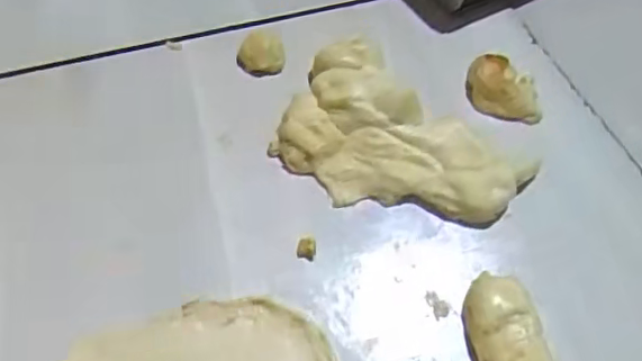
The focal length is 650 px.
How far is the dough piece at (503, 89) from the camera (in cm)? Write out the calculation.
Opposite edges: (465, 91), (536, 91)
Real span ≈ 5.5 cm
Apparent span = 536 − 465 = 71 px
Depth = focal length × real span / apparent span = 650 × 5.5 / 71 = 50.4 cm
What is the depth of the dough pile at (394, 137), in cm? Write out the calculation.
Opposite edges: (309, 71), (506, 211)
Real span ≈ 16.8 cm
Apparent span = √((506 − 309)² + (211 − 71)²) = 242 px
Depth = focal length × real span / apparent span = 650 × 16.8 / 242 = 45.1 cm
